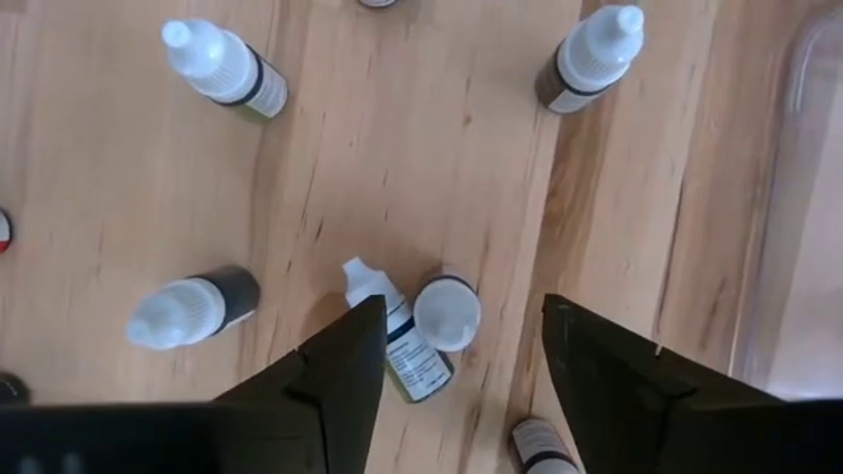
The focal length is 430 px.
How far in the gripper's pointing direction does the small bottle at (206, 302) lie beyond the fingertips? 0.5cm
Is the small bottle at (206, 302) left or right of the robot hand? Left
